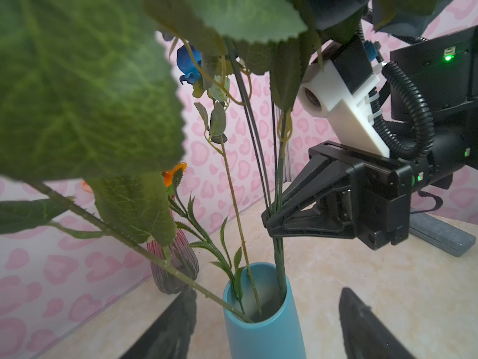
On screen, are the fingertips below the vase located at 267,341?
no

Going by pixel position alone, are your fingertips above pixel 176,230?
no

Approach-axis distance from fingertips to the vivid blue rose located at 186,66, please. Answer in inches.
about 10in

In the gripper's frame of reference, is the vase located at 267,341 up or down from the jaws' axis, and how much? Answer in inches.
5in down

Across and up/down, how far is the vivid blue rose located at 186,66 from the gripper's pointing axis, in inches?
4in to the left / 4in up

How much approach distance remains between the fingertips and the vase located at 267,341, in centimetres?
about 4cm

